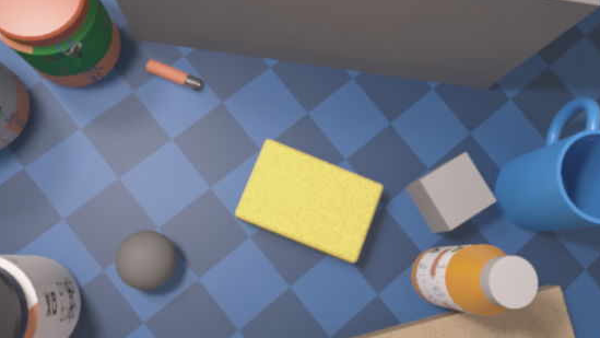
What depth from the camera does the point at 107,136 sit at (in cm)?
46.0

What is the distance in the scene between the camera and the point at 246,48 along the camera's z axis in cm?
46.3

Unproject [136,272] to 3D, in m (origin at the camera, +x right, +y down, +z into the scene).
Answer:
(-0.113, 0.072, 0.406)

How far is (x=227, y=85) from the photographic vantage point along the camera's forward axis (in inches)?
18.66

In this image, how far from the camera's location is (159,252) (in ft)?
1.349

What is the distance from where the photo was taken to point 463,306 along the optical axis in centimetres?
36.6

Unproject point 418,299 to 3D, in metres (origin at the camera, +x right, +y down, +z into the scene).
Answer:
(0.095, 0.105, 0.459)

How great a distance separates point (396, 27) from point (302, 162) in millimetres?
123

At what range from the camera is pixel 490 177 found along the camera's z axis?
48.0 cm

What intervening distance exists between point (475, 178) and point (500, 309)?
0.113 meters

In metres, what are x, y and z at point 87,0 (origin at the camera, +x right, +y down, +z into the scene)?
(-0.140, -0.112, 0.384)

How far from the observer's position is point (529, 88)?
0.496 metres

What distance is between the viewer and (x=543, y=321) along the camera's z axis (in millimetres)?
443

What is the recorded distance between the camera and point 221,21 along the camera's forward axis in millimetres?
415
